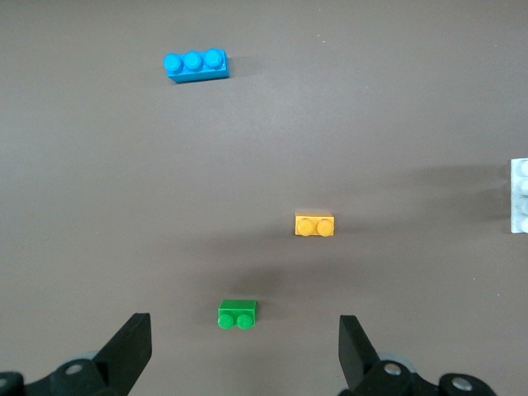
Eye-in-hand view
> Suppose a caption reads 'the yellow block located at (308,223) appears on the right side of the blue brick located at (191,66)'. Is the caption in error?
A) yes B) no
B
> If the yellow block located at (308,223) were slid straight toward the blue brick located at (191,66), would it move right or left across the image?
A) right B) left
B
